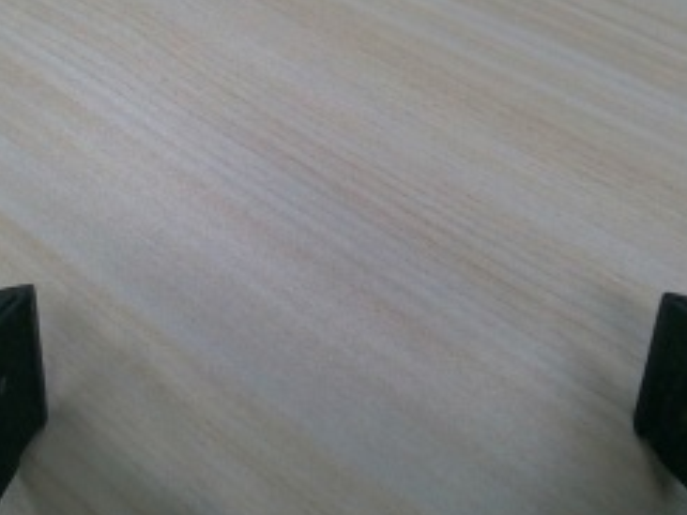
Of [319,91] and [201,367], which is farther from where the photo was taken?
[319,91]

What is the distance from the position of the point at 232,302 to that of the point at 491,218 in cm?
5.0

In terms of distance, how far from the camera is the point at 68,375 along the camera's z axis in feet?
0.314

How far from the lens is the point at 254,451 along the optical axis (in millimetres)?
93

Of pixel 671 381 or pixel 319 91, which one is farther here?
pixel 319 91

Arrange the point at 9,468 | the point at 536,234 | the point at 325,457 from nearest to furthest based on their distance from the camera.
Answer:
1. the point at 9,468
2. the point at 325,457
3. the point at 536,234

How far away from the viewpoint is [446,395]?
0.330ft

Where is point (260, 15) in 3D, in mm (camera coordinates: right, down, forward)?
(-19, -54, 136)

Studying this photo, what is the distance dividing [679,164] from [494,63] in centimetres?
4.2

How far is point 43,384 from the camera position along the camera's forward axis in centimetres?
8.9

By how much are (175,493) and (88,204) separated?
5.5cm

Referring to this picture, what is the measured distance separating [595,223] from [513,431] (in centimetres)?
4.4

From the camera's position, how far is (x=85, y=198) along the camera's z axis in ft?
0.364

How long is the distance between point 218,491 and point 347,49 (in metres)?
0.093

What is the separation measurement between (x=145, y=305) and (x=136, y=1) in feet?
0.247

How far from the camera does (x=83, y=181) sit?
0.113m

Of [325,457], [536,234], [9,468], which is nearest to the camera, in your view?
[9,468]

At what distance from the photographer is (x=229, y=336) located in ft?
0.333

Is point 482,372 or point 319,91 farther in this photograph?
point 319,91

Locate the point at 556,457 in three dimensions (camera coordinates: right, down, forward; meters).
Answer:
(0.032, 0.031, 0.098)

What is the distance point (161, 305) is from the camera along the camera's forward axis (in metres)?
0.103

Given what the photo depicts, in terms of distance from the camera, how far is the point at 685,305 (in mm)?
81

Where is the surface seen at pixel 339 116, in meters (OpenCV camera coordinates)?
(-0.001, -0.029, 0.125)
